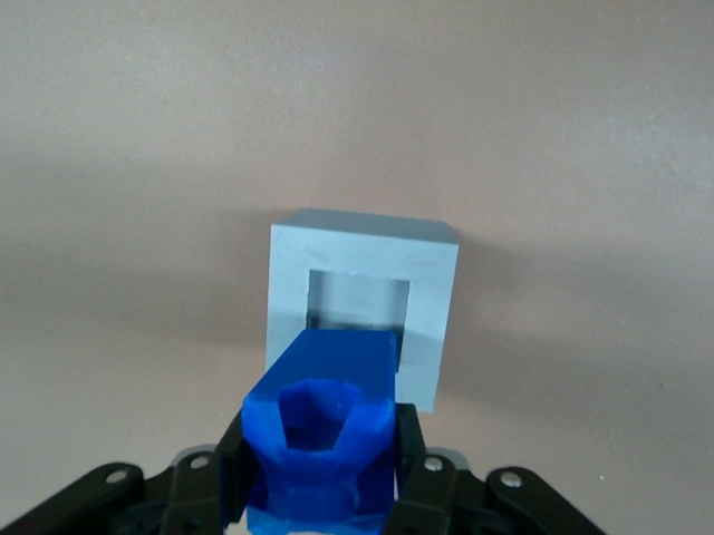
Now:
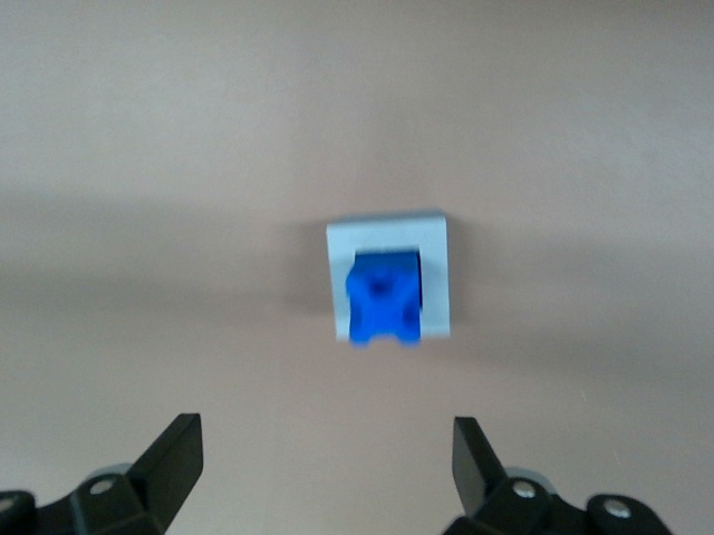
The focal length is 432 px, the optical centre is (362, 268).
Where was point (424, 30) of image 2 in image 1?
out of view
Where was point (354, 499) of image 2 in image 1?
out of view
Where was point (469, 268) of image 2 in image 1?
[472, 308]
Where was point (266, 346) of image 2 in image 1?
[172, 380]
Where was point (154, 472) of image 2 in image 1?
on the gripper
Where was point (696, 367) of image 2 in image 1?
out of view
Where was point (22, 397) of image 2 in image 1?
out of view
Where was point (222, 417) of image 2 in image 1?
hidden
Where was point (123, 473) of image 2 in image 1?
on the gripper
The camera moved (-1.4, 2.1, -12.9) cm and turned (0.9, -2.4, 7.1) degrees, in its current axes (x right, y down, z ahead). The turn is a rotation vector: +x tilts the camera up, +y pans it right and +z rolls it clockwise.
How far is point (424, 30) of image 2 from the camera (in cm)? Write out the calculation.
Same point in image 1: out of view, so can't triangulate
Estimated depth ≈ 36.4 cm
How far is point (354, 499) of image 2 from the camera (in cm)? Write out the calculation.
Same point in image 1: out of view, so can't triangulate
Estimated depth ≈ 47.5 cm
